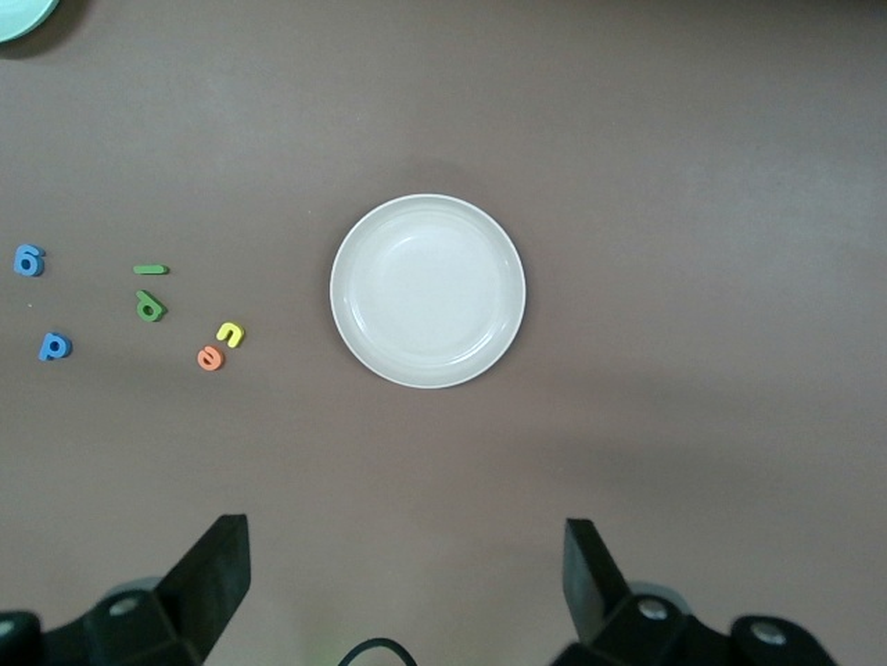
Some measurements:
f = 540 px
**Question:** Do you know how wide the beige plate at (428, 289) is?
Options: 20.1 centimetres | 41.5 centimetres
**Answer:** 20.1 centimetres

